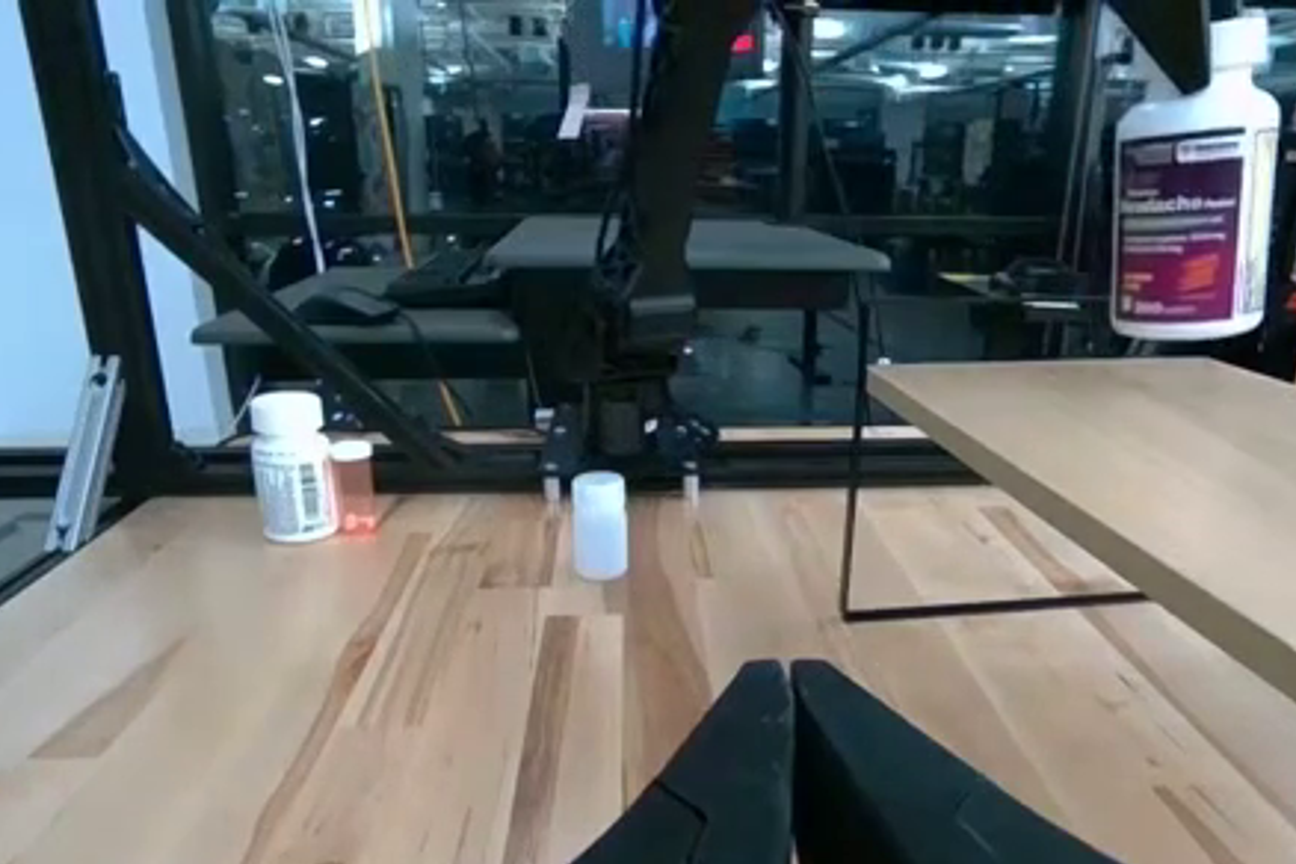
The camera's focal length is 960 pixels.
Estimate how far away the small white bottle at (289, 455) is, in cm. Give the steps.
Actual size ≈ 10.0 cm
Edges: (281, 391), (301, 541)
Apparent size = √((301 - 281)² + (541 - 391)²) = 151 px
Depth = focal length · actual size / apparent size = 960 · 10.0 / 151 = 63.6 cm
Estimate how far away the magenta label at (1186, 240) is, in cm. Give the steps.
Actual size ≈ 8.0 cm
Edges: (1186, 137), (1186, 321)
Apparent size = 321 - 137 = 184 px
Depth = focal length · actual size / apparent size = 960 · 8.0 / 184 = 41.7 cm
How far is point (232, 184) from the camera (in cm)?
348.6
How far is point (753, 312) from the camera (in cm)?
116.7
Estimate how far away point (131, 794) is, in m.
0.392
